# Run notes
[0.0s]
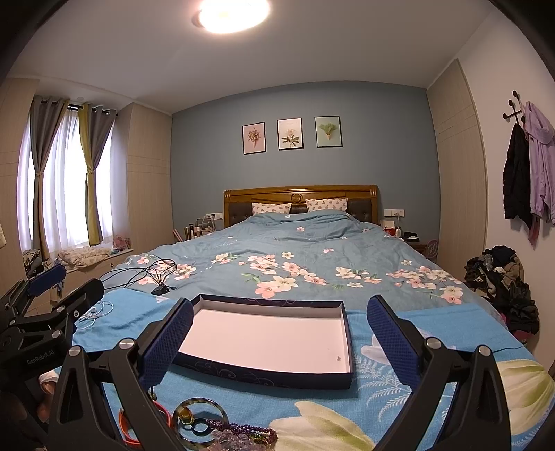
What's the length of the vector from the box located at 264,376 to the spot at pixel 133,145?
9.4 feet
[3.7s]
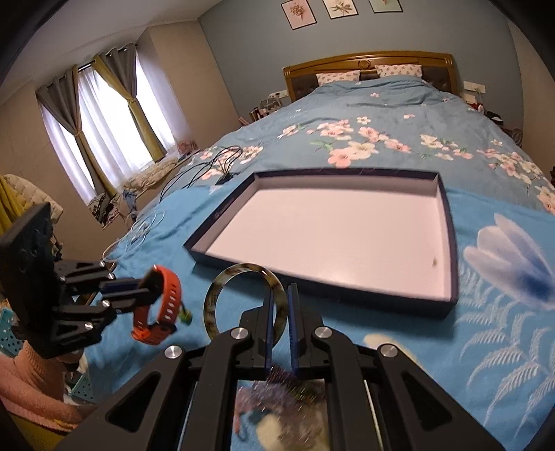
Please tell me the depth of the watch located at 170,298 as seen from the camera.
0.5 feet
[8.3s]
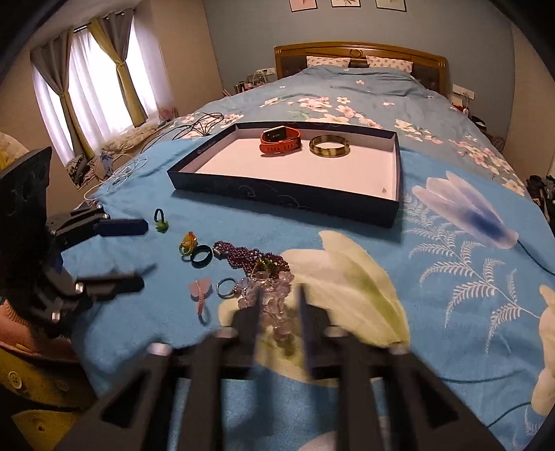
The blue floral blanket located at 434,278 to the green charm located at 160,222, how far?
0.9 feet
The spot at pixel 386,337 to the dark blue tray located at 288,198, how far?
0.5 feet
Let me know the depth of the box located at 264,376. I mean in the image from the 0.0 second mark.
0.7 feet
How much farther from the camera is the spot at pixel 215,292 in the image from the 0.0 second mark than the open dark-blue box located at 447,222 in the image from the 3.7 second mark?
1.5 feet
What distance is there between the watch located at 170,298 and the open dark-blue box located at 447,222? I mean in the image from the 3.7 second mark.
0.8 feet
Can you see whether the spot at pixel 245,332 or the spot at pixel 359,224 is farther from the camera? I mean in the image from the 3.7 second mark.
The spot at pixel 359,224
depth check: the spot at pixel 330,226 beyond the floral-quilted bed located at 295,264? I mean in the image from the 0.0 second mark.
Yes
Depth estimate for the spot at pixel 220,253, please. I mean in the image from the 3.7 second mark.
0.9 feet
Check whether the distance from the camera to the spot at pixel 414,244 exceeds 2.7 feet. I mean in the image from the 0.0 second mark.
Yes
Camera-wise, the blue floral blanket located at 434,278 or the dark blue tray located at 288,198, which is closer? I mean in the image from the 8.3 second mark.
The blue floral blanket
